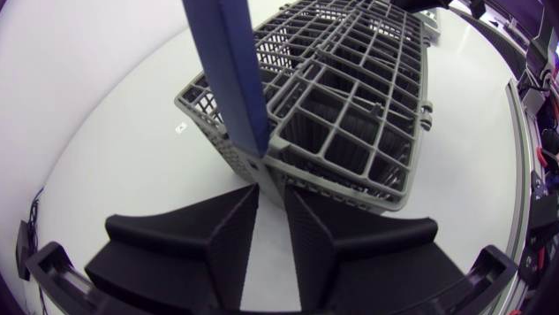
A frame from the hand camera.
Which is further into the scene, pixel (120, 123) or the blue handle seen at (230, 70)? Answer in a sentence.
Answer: Between the blue handle seen at (230, 70) and pixel (120, 123), the one that lies farther from the camera is pixel (120, 123).
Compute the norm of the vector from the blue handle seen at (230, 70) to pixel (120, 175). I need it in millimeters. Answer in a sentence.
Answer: Going straight from the blue handle seen at (230, 70) to pixel (120, 175) covers 311 mm.
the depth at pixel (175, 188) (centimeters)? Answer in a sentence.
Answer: The depth of pixel (175, 188) is 22.3 cm.
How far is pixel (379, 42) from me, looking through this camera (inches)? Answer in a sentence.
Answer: The estimated depth of pixel (379, 42) from the camera is 4.5 in.
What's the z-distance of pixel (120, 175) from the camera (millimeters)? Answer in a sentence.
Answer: From the viewpoint of this photo, pixel (120, 175) is 246 mm away.
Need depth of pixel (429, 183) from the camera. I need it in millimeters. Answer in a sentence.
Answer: Seen from the camera, pixel (429, 183) lies at a depth of 179 mm.
